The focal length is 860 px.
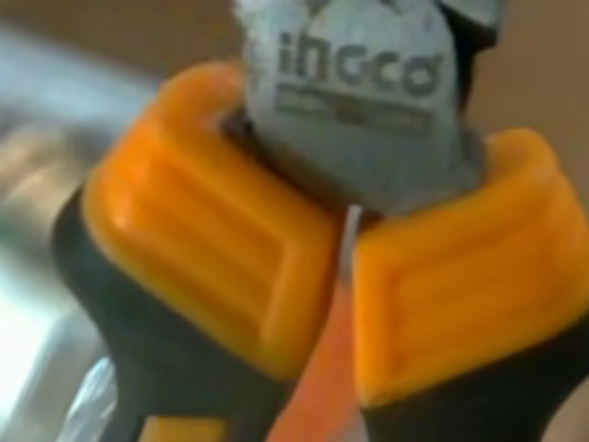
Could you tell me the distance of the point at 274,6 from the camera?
2.71 inches

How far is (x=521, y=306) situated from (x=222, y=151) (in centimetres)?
2.7

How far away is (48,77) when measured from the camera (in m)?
0.411

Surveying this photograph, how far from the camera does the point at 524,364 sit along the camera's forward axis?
65mm

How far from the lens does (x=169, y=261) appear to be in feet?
0.233

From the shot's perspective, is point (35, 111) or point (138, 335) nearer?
point (138, 335)

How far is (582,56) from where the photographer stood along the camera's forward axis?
328mm

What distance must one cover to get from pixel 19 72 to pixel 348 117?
0.372 m

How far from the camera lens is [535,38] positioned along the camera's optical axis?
33.5 cm

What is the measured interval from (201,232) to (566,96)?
11.30 inches

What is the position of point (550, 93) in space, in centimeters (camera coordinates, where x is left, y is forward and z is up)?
(-10.1, 33.2, 5.1)

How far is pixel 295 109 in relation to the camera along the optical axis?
0.070 metres

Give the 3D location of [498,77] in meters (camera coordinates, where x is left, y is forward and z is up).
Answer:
(-0.082, 0.340, 0.058)

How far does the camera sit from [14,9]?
1.377 feet

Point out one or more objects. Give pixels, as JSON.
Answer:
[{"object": "orange-and-black pliers", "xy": [324, 227]}]
